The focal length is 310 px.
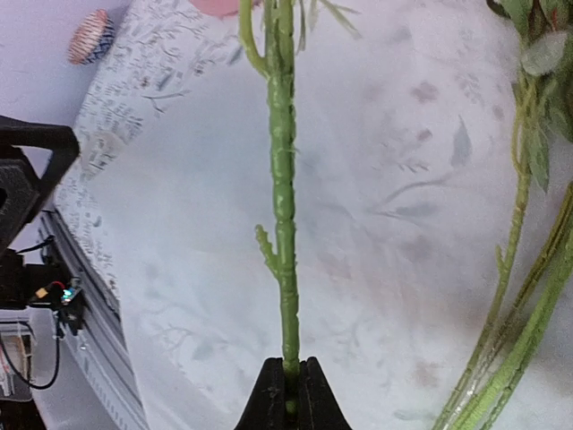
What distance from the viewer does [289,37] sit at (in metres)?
0.062

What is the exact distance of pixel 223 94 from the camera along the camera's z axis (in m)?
0.254

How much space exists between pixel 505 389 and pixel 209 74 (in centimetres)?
33.5

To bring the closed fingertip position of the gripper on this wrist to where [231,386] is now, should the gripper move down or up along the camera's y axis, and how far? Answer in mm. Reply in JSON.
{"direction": "down", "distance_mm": 82}

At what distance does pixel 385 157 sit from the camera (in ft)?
0.574

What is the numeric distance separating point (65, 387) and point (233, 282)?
47.1 centimetres

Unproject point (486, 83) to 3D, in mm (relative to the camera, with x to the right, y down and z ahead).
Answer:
(121, -79, 147)

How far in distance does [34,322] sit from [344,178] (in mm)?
736

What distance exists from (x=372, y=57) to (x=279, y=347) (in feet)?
0.680

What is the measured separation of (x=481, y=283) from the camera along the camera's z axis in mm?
137

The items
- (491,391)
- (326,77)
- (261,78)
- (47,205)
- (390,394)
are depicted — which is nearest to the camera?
(491,391)

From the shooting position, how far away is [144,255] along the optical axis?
0.908 feet

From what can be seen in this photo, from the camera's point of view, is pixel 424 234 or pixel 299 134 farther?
pixel 299 134

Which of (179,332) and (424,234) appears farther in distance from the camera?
(179,332)

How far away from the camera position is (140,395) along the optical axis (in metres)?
0.254

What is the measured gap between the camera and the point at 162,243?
0.867ft

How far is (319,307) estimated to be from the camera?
18.2 cm

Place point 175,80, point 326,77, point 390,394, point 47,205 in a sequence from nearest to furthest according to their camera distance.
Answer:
1. point 390,394
2. point 326,77
3. point 175,80
4. point 47,205

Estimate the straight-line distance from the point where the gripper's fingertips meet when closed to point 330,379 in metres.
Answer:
0.097

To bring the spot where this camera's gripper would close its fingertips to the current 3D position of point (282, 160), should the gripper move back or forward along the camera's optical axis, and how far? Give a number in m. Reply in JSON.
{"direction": "back", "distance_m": 0.024}

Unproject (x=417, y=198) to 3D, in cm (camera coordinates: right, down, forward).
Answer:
(7.4, -0.8, 16.3)

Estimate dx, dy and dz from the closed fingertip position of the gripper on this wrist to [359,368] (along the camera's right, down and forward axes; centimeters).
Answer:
(4.2, 4.1, 7.1)

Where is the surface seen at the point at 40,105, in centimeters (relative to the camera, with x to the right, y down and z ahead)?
(-48.3, -21.1, 43.4)

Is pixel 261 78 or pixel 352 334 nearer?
pixel 352 334

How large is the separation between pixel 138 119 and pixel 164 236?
0.534ft

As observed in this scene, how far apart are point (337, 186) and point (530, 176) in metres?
0.117

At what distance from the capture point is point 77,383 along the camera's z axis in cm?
35.3
